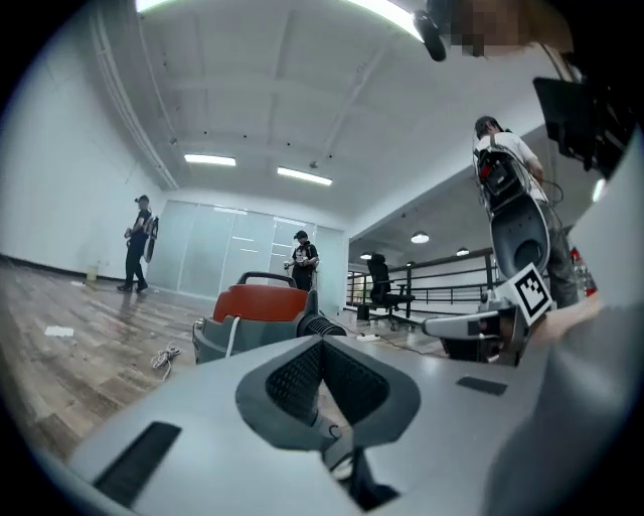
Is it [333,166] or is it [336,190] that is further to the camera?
[336,190]

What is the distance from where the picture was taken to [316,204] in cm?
449.5

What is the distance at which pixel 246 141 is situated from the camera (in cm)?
300.2

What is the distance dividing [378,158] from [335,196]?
70.77 inches

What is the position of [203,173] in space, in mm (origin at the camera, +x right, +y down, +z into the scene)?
(-3477, -2527, 3485)

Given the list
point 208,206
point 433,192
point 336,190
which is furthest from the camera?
point 336,190

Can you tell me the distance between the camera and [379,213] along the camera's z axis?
133.29 inches

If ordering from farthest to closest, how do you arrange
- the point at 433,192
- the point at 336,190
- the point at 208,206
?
1. the point at 336,190
2. the point at 208,206
3. the point at 433,192

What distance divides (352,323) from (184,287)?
12.966 ft

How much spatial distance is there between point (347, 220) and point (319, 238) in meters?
1.18

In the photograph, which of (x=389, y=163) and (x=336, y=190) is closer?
(x=389, y=163)

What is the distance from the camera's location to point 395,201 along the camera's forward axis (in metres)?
2.90

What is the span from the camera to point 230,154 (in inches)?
127.91

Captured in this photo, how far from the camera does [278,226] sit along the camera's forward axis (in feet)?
13.18

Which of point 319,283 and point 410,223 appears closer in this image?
point 319,283

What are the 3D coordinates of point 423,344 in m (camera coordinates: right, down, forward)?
(0.962, 0.804, 1.174)

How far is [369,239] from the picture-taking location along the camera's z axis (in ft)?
20.81

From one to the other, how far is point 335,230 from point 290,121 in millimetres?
3088

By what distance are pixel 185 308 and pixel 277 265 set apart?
7.786 feet

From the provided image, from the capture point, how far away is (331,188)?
14.780 ft

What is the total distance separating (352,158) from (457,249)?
578.9 cm

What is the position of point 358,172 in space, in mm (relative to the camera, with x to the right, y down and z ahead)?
(1039, -2413, 3851)

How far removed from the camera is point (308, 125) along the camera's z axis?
268.1cm
